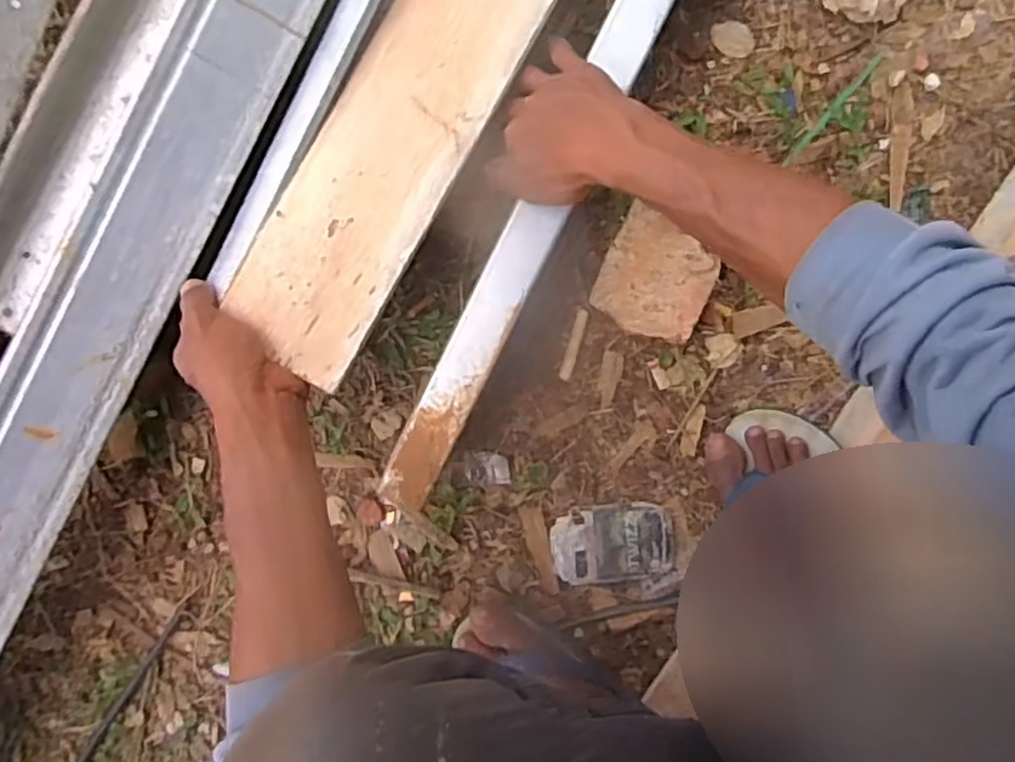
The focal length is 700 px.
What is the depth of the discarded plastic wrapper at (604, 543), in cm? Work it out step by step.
Endpoints: (550, 548), (674, 539)
True size ≈ 10.8 cm
Size in the image = √((674 − 550)² + (548 − 539)²) = 124 px
Distance from the camera = focal length × true size ÷ size in the image = 700 × 10.8 ÷ 124 = 61.0 cm
